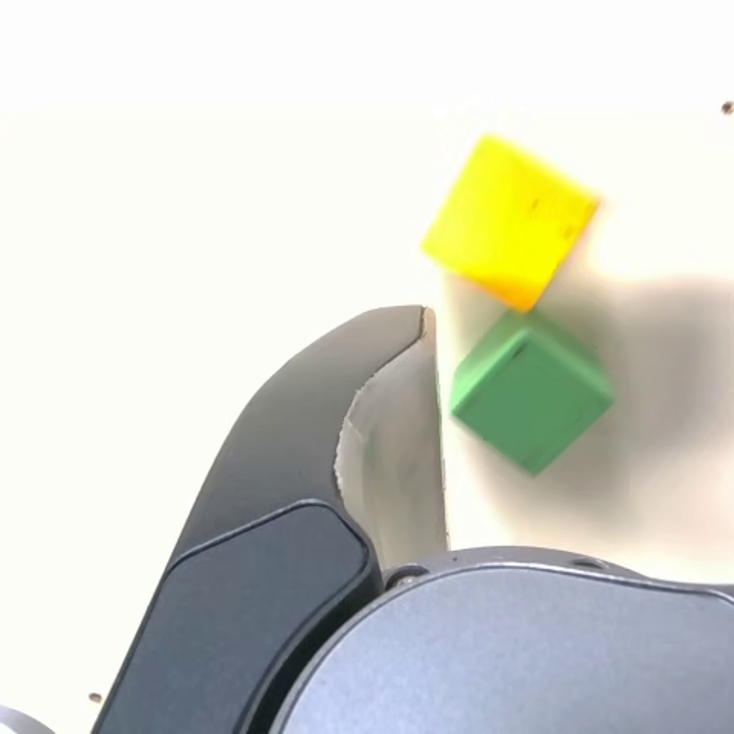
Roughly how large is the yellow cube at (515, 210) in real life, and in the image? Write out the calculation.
Physical span ≈ 3.9 cm
Opposite edges: (472, 280), (544, 166)
Span in the image = √((544 - 472)² + (280 - 166)²) = 135 px
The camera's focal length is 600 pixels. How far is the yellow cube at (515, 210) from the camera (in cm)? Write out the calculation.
Depth = focal length × physical span / span in the image = 600 × 3.9 / 135 = 17.3 cm
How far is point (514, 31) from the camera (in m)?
0.193
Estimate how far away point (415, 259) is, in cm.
22.6
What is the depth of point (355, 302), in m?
0.234
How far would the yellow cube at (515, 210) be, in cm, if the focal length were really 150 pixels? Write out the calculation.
Depth = focal length × physical span / span in the image = 150 × 3.9 / 135 = 4.3 cm
